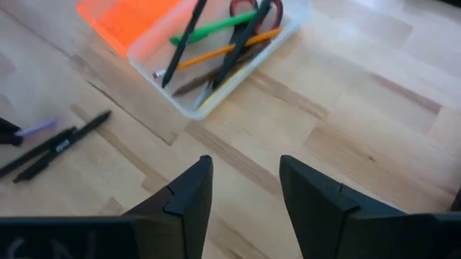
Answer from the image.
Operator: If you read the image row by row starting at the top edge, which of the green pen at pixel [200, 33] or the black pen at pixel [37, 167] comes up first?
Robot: the green pen
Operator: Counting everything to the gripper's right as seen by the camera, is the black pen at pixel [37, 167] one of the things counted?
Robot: no
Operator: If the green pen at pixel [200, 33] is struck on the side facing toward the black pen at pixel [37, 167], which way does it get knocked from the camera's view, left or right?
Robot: right
